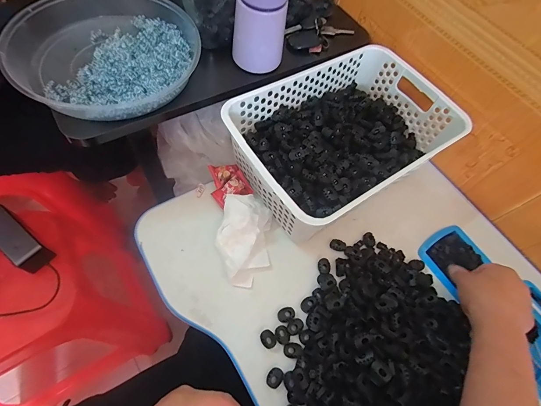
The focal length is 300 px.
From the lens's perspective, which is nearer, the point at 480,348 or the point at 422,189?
the point at 480,348

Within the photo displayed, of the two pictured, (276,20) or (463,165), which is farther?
(463,165)

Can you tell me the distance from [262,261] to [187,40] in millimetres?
346

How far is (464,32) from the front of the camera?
1.364 feet

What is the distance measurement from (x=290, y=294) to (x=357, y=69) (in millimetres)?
389

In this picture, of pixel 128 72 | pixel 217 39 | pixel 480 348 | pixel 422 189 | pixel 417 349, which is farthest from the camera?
pixel 422 189

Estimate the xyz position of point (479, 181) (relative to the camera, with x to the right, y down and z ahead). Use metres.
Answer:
(0.336, -0.035, 0.486)

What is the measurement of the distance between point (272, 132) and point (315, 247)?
18.0cm

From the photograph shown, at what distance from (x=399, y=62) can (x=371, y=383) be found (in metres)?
0.467

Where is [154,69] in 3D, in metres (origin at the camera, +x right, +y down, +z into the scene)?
(-0.149, -0.171, 0.389)

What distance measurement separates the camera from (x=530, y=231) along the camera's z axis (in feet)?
1.493

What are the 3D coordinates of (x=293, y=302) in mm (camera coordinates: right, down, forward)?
(30, 129, 393)

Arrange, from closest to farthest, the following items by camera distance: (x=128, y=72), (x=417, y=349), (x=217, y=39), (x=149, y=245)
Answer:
(x=417, y=349), (x=128, y=72), (x=149, y=245), (x=217, y=39)

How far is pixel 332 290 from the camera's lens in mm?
402

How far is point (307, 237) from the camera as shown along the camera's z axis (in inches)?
17.19

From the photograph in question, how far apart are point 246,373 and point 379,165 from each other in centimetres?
32.9

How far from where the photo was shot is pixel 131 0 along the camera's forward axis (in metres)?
0.454

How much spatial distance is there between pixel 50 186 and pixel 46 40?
1.661 ft

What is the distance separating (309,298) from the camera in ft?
1.301

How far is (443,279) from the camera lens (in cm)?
43.5

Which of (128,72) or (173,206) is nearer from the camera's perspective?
(128,72)

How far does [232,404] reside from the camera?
25.1cm

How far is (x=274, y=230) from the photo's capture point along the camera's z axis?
44.3cm
